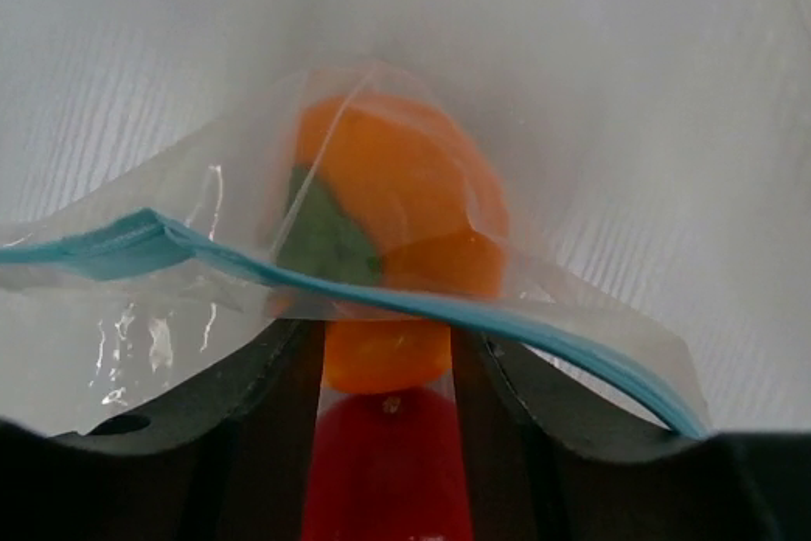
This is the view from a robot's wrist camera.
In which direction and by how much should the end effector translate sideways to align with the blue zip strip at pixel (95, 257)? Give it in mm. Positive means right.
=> -104
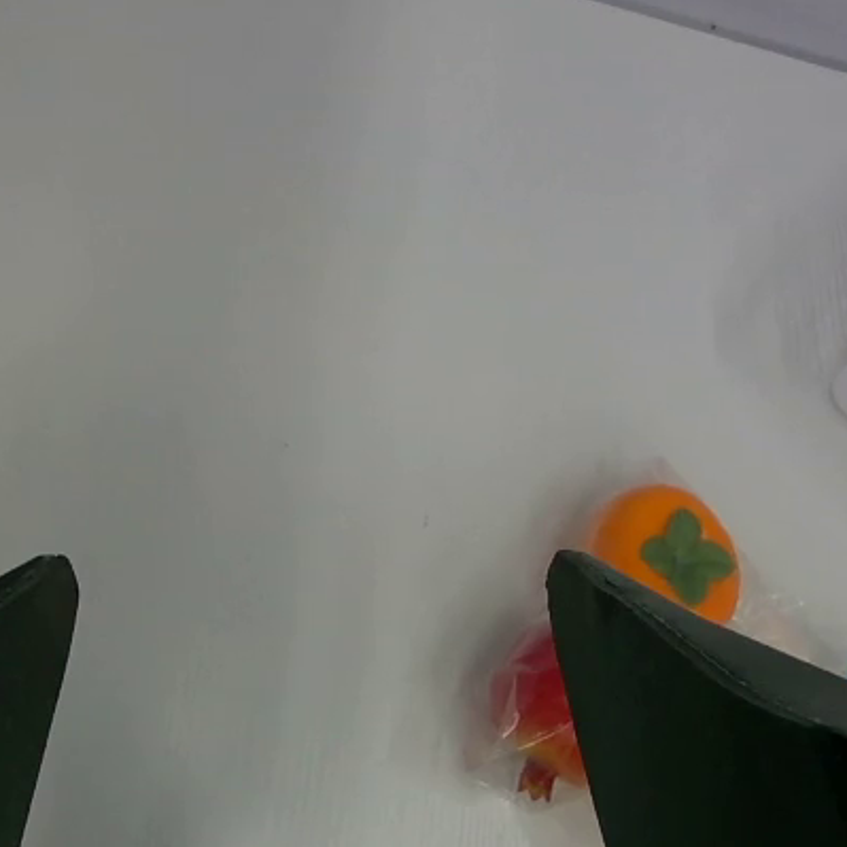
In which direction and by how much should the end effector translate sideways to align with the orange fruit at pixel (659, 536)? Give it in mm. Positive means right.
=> 174
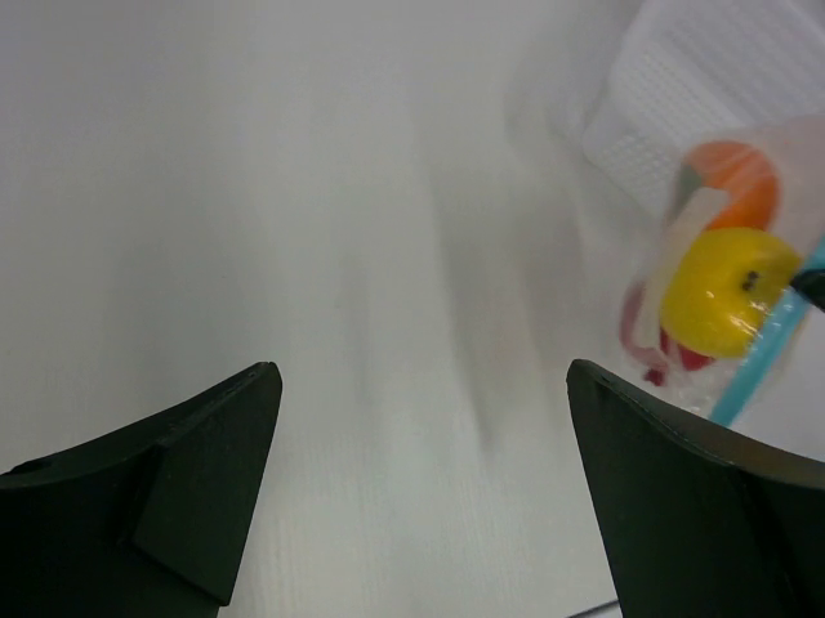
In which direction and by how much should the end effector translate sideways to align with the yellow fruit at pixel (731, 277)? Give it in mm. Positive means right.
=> 166
